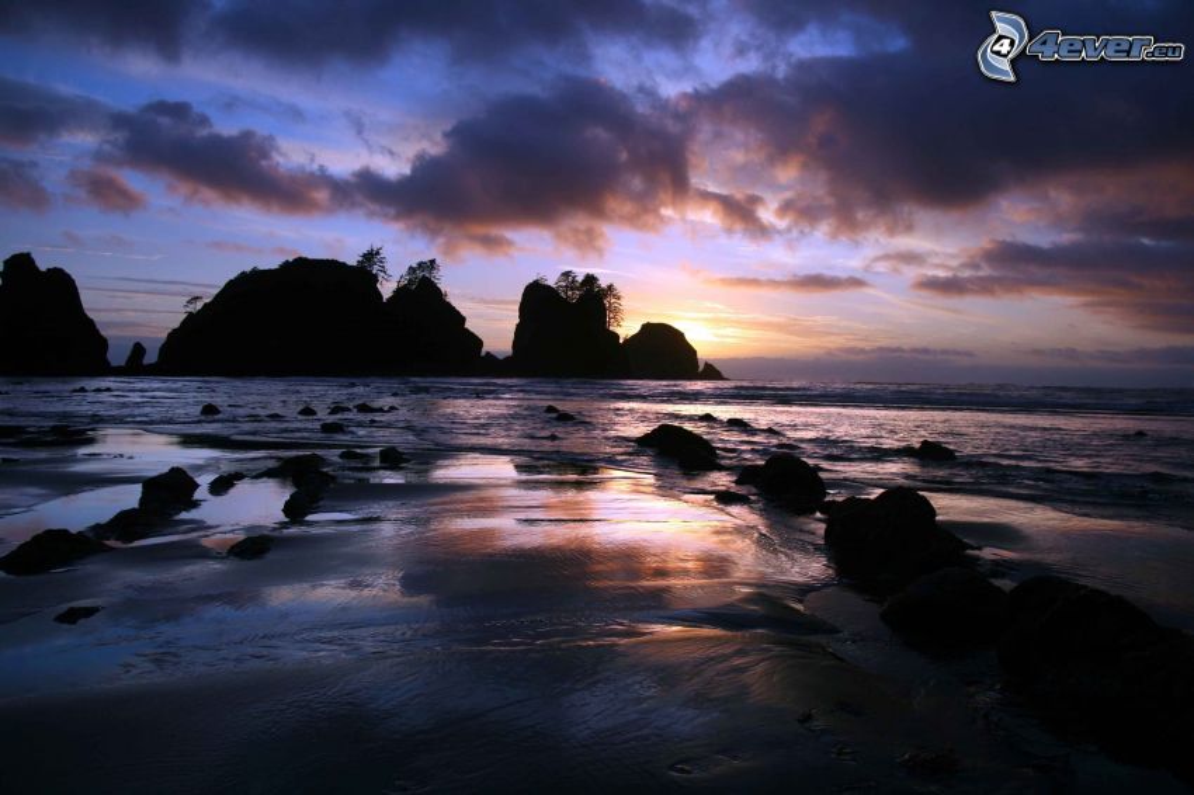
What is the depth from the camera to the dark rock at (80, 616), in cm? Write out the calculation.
Opposite edges: (55, 623), (96, 604)
Actual size across the line of sight ≈ 28.1 cm
Apparent size = √((96 − 55)² + (623 − 604)²) = 45 px
Focal length ≈ 660 px
Distance = focal length × actual size / apparent size = 660 × 28.1 / 45 = 412.1 cm
